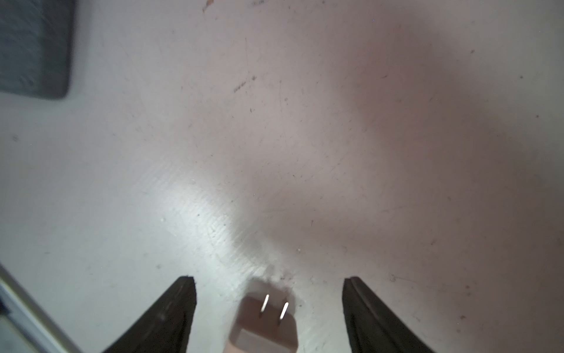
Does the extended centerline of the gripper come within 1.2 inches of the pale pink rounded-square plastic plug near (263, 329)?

nope

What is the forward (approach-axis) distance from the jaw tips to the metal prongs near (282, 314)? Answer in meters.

approx. 0.019 meters

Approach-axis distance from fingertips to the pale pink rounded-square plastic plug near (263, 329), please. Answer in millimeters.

approx. 5 millimeters

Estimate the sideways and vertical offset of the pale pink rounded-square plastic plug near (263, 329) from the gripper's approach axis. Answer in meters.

0.007 meters left, 0.042 meters down

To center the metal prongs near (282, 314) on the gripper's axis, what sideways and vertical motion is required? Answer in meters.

0.005 meters right, 0.052 meters down

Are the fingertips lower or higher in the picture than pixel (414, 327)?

higher

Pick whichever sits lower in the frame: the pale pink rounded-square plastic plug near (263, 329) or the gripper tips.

the pale pink rounded-square plastic plug near (263, 329)

